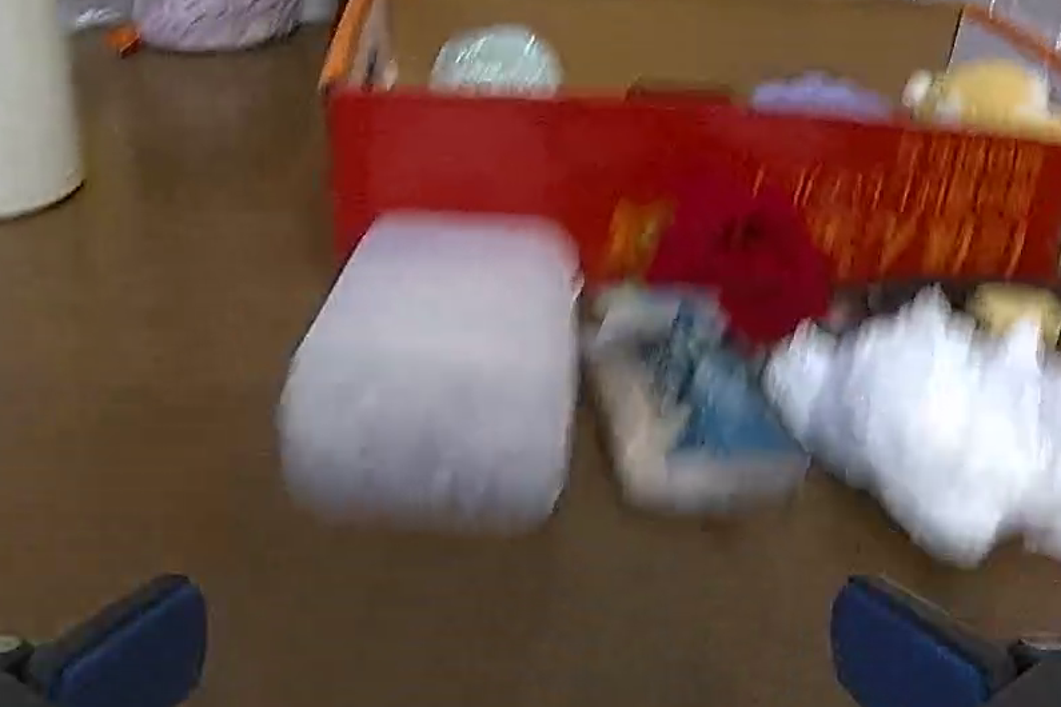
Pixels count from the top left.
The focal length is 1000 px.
If a pointer landed on the small blue packet at pixel [693, 396] when it was meant for the white tissue pack, which direction would correct it, left or right? Answer: Left
Where would you grab the crumpled white bag at pixel [938, 426], its left or right side, to pull it out toward the nearest side edge of the image? Answer: Right
Does moving the crumpled white bag at pixel [938, 426] to the image centre require decreasing its x-coordinate? Answer: Yes
Pulling a string tight with the small blue packet at pixel [693, 396] as the anchor and the white tissue pack as the far end, which way does it stretch in the image, left or right? Answer: Left
Which half of the photo would you search to find the part of the red cardboard box at pixel [805, 188], left or right? Answer: Right
